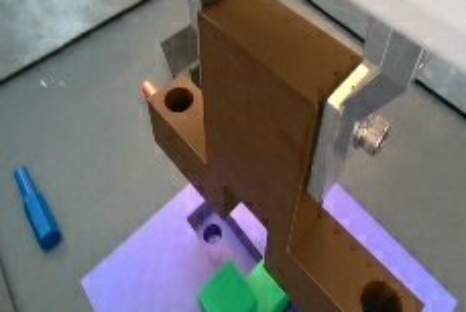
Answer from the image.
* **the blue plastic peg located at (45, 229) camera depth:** 34.7 centimeters
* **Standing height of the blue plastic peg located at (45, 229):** 2.0 centimeters
